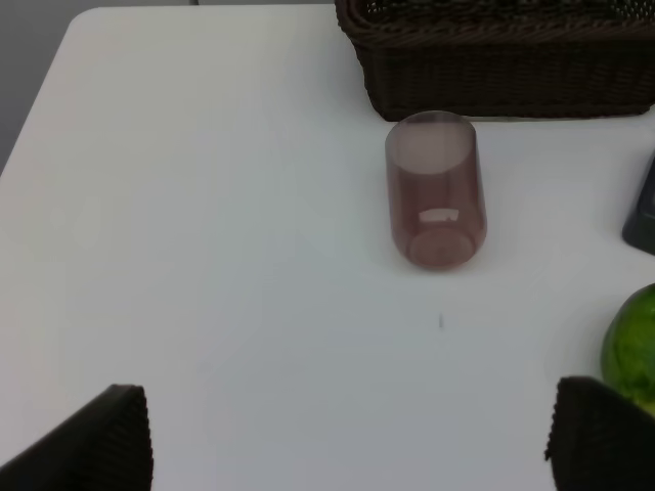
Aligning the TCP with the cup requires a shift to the right.
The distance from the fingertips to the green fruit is twenty-six centimetres.
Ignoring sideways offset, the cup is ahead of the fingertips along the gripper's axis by twenty-eight centimetres.
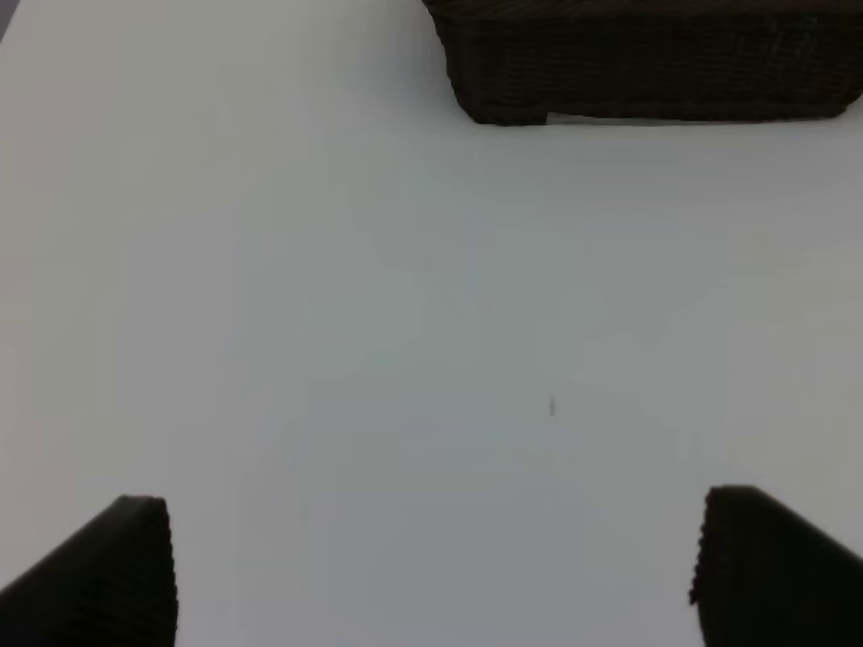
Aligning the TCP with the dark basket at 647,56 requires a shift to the right.
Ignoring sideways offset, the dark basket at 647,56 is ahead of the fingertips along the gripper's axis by forty-one centimetres.
